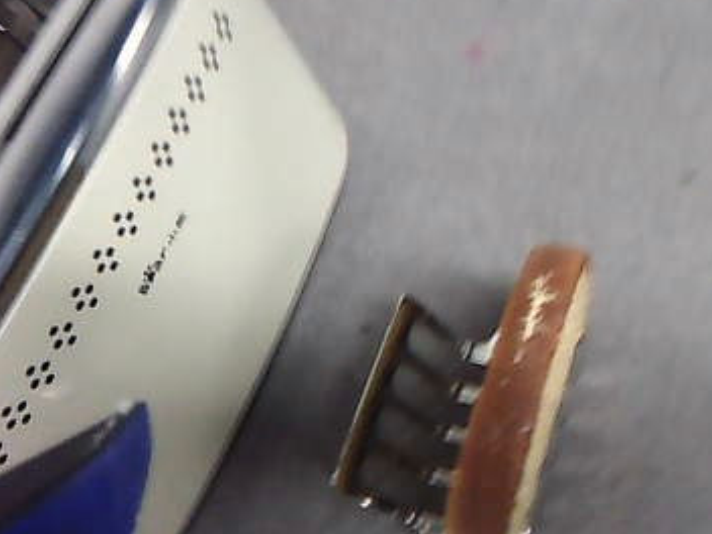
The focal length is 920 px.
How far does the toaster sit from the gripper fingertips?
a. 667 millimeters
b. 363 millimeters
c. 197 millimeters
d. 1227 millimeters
c. 197 millimeters
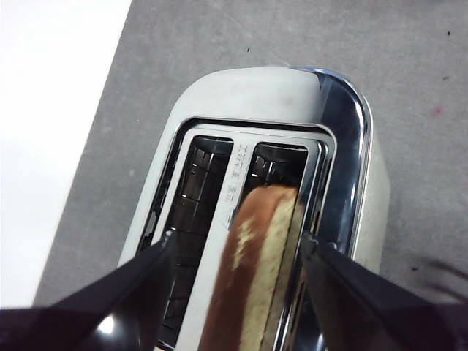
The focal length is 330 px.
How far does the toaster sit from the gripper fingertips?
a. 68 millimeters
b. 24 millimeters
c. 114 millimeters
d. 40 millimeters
c. 114 millimeters
